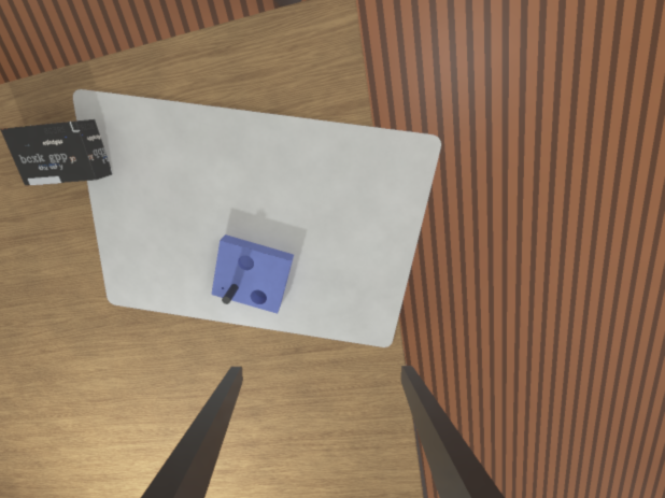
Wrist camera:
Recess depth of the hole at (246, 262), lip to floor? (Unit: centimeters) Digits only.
1
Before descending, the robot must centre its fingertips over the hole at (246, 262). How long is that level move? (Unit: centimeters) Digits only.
21
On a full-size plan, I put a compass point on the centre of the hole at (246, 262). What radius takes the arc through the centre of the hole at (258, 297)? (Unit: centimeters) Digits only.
6
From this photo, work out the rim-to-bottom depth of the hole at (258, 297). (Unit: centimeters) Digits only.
2
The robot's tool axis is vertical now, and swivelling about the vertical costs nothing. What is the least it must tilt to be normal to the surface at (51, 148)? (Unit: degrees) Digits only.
0
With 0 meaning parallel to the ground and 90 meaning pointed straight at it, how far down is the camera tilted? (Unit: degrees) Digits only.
66
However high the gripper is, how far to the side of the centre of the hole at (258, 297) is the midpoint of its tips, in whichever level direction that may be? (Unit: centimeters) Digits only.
24
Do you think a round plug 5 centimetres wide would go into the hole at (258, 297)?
No.
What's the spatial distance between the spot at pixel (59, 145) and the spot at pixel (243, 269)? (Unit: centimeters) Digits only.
31
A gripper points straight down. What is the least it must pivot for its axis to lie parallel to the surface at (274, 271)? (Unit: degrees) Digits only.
90
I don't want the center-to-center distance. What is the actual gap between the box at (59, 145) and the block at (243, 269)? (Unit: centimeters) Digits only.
19
